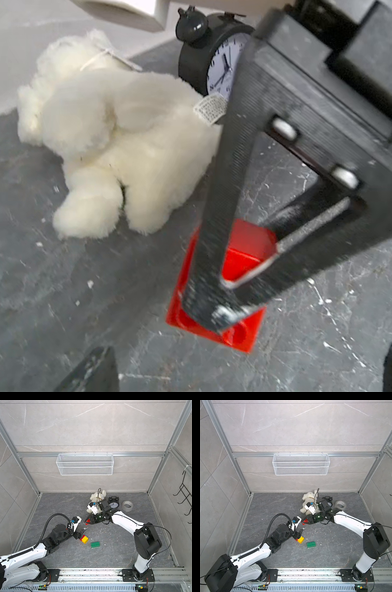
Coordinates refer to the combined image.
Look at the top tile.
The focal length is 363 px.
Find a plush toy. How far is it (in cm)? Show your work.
Position in the image: (119, 125)
Edge pixels: (56, 229), (146, 71)
Span in the image = √((146 - 56)² + (229 - 71)²) = 182 px
True span ≈ 13.8 cm
Depth = focal length × true span / span in the image = 363 × 13.8 / 182 = 27.5 cm
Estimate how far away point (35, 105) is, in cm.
37.6
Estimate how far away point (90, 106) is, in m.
0.270
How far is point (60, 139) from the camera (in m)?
0.258
